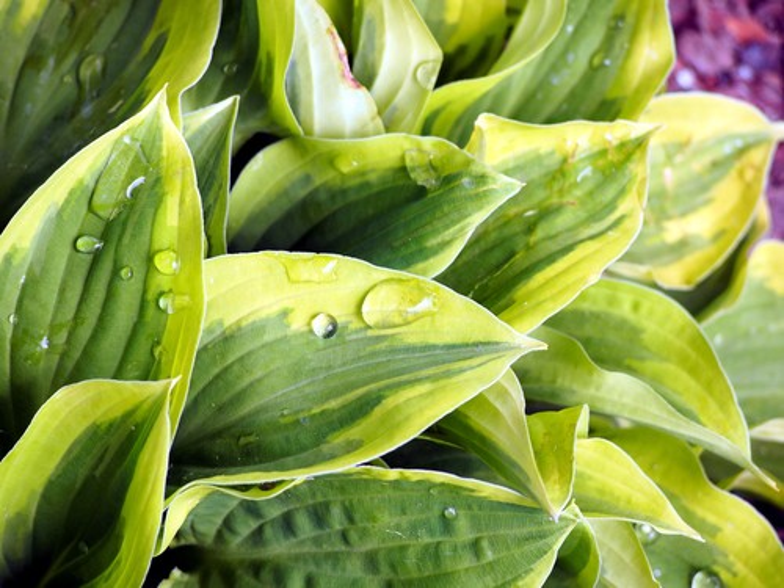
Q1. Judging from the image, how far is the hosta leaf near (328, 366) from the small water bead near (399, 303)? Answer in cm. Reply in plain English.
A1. The distance from the hosta leaf near (328, 366) to the small water bead near (399, 303) is 2.5 cm.

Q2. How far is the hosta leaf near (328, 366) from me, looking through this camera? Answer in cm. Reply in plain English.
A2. The estimated depth of the hosta leaf near (328, 366) from the camera is 39.3 cm.

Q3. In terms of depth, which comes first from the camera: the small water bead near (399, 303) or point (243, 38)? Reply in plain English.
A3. Comparing the small water bead near (399, 303) with point (243, 38), the nearer to the camera is the small water bead near (399, 303).

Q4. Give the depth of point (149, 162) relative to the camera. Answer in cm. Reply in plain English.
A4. Measured from the camera, point (149, 162) is 37.1 cm away.

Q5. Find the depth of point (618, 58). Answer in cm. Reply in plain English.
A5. Looking through the camera, point (618, 58) is about 51.0 cm away.

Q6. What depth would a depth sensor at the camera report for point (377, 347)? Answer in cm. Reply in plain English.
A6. Point (377, 347) is at a depth of 39.1 cm.

